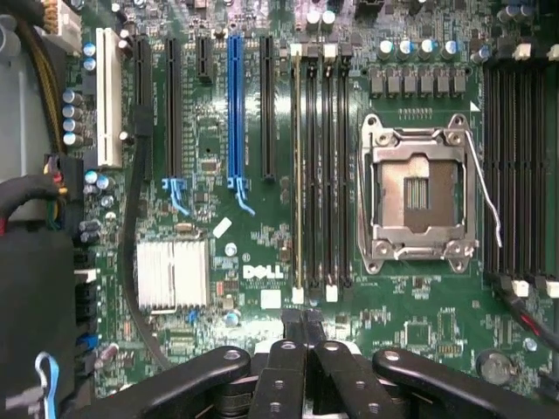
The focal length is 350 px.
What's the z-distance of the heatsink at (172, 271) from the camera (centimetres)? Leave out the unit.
21.9
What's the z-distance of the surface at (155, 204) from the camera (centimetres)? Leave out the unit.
22.7
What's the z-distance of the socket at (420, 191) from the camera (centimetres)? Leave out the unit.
22.0
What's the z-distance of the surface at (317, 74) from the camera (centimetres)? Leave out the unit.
21.9
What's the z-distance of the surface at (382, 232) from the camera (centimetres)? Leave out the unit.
21.8
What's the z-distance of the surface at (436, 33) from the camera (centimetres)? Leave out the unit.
22.1
